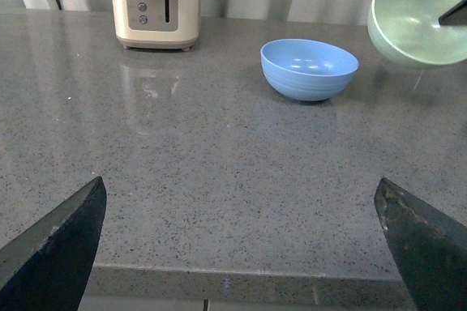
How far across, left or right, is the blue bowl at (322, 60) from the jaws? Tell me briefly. About 16.8 cm right, I think.
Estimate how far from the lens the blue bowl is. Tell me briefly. Estimated at 49.4 cm.
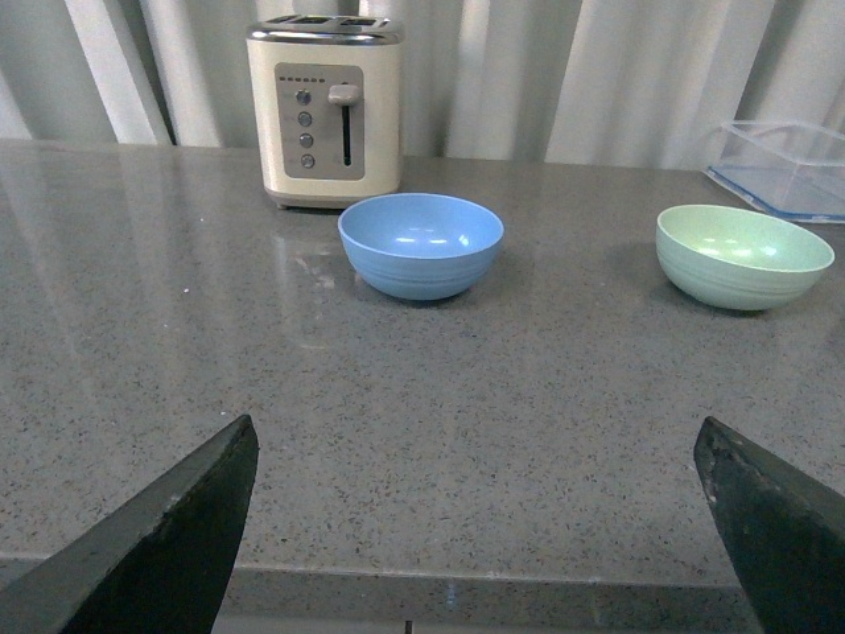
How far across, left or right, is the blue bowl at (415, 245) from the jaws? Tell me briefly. About 1.5 cm left, I think.
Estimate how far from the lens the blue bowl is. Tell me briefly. Estimated at 48.9 cm.
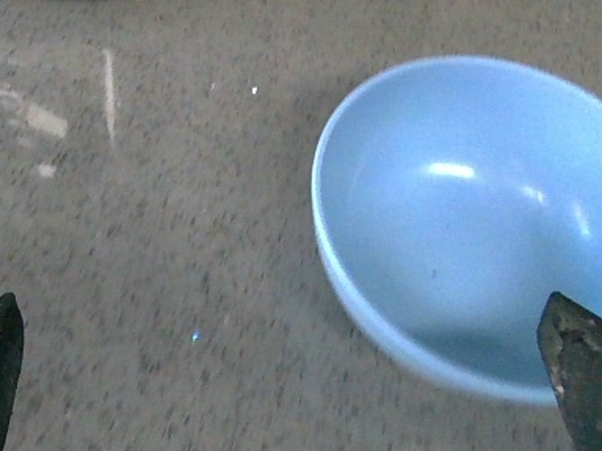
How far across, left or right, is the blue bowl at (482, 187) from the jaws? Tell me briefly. About 10.6 cm right, I think.
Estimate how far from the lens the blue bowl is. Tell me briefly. Estimated at 26.7 cm.
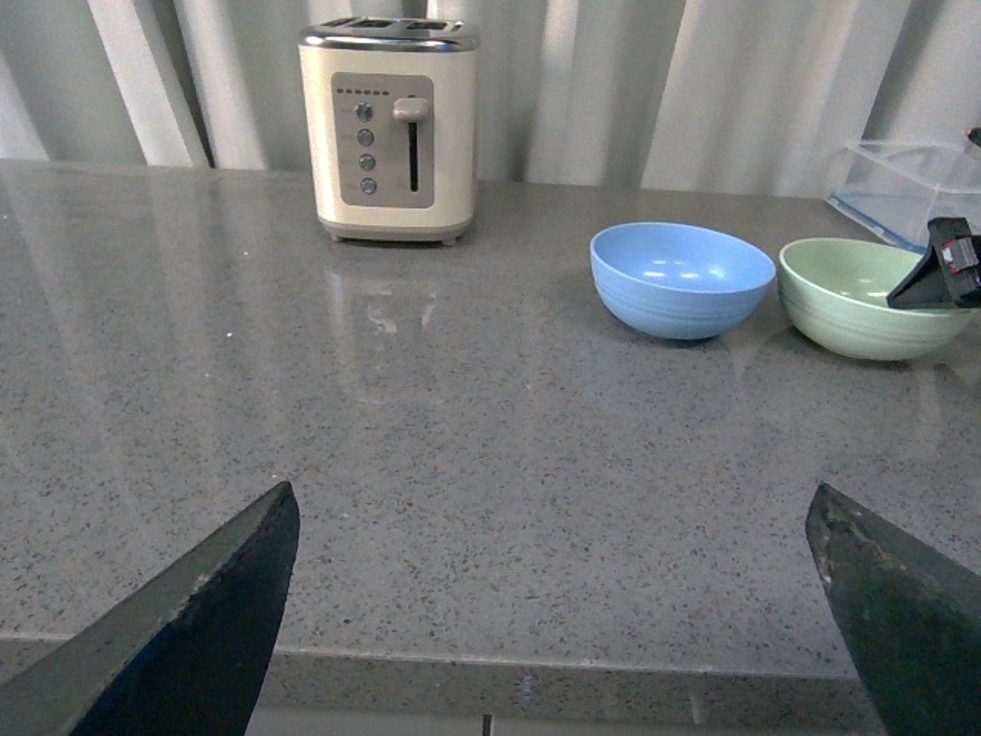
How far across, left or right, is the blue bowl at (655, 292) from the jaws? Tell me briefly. About 9.9 cm right, I think.
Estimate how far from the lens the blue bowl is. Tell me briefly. Estimated at 39.8 cm.
